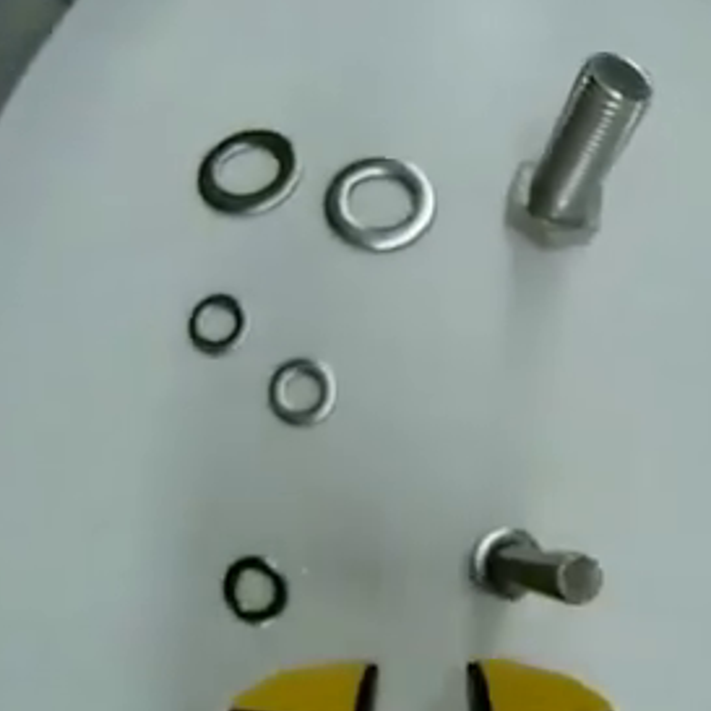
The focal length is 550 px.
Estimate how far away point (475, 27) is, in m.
0.187
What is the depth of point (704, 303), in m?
0.168
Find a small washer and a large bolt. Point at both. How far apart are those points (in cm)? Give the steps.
Small washer: at (394, 238), depth ≈ 16.4 cm
Large bolt: at (556, 199), depth ≈ 15.2 cm
Offset in the image plane ≈ 5.0 cm
Depth offset = 16.4 - 15.2 = 1.2 cm
Total distance = sqrt(offset in the image plane^2 + depth offset^2) = sqrt(5.0^2 + 1.2^2) = 5.1 cm
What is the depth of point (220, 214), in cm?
16.4
